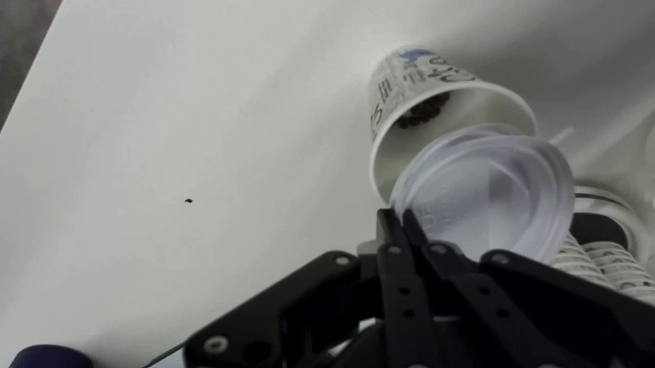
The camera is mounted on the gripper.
<question>Now determine: the surface at (46,157) or the whitish round lid at (471,199), which is farther from the camera?</question>
<answer>Depth comparison of the surface at (46,157) and the whitish round lid at (471,199): the farther is the surface at (46,157).</answer>
<question>Of the surface at (490,321) and the surface at (594,97), which has the smaller depth?</question>
<answer>Of the surface at (490,321) and the surface at (594,97), nearest the camera position is the surface at (490,321).</answer>
<question>Check: the surface at (247,166) nearer than 760 mm to camera? Return a boolean.</question>
<answer>true</answer>
<question>I'd like the distance from the camera to the surface at (450,167). A rough figure will do.</question>
<answer>The surface at (450,167) is at a depth of 171 mm.</answer>
<question>The surface at (490,321) is how far from the whitish round lid at (471,199)? A rough figure will do.</question>
<answer>Taking depth into account, the whitish round lid at (471,199) and the surface at (490,321) are 102 mm apart.</answer>
<question>Estimate the camera's range to the surface at (448,166). A rough figure will do.</question>
<answer>The distance from the camera to the surface at (448,166) comes out to 170 mm.</answer>
